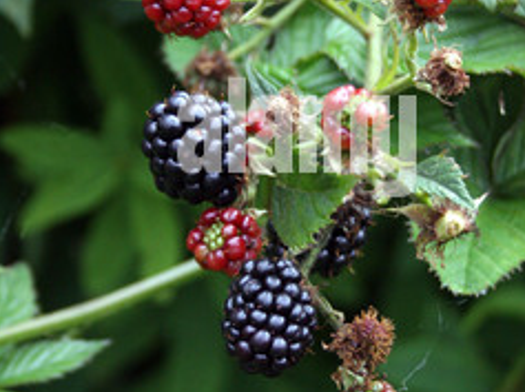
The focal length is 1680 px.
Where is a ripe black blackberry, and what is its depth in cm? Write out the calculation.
Pixel: (269, 315)
Opposite edges: (266, 375), (273, 251)
Span in the image = sqrt((273 - 266)**2 + (375 - 251)**2) = 124 px
Real span ~ 2.1 cm
Distance from the camera = focal length * real span / span in the image = 1680 * 2.1 / 124 = 28.5 cm
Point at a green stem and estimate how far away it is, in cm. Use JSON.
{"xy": [91, 308], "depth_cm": 34.7}
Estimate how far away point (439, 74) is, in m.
0.28
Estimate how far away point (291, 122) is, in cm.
27.9
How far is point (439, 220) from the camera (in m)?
0.28
